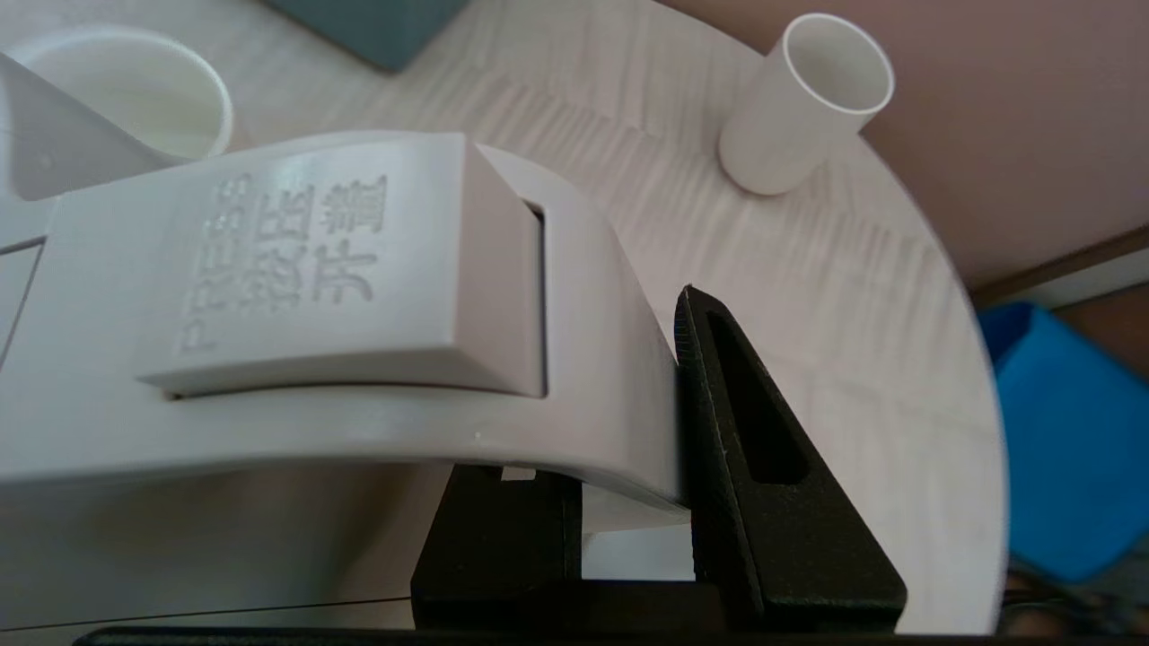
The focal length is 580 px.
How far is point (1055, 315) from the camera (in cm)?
68.4
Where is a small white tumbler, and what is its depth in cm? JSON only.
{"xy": [808, 100], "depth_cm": 34.1}
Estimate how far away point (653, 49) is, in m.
0.454
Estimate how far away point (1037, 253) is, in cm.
65.1
